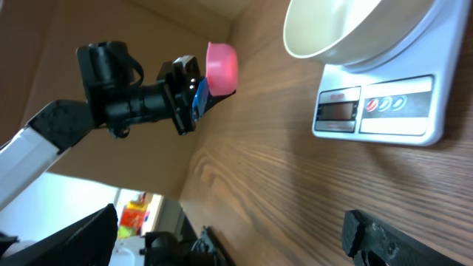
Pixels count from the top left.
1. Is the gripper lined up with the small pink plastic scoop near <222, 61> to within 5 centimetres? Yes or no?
yes
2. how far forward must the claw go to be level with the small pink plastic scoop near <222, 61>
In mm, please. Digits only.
247
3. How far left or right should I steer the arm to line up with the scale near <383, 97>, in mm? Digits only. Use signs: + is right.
152
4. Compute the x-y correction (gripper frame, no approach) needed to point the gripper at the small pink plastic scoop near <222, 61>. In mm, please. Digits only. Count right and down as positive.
[-16, -26]
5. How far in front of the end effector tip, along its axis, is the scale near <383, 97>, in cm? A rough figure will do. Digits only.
17
